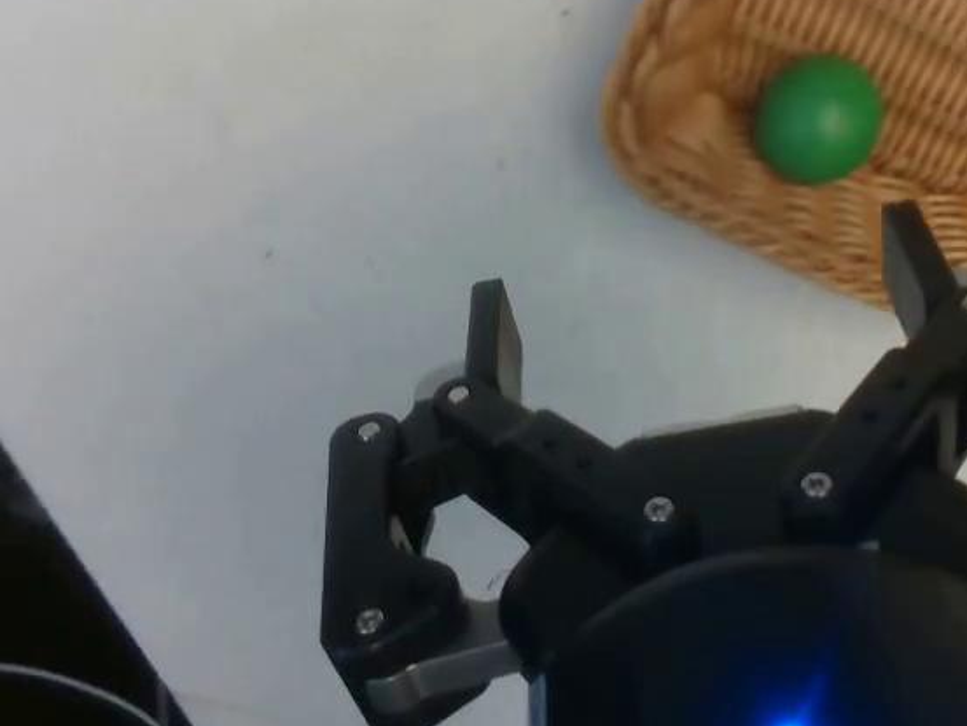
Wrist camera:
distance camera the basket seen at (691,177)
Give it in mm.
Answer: Close to 366 millimetres.
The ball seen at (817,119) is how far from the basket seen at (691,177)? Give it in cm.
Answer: Around 4.5 centimetres.
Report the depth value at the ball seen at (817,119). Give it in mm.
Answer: That's 359 millimetres.
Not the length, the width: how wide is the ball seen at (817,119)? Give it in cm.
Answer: About 4.2 centimetres across.
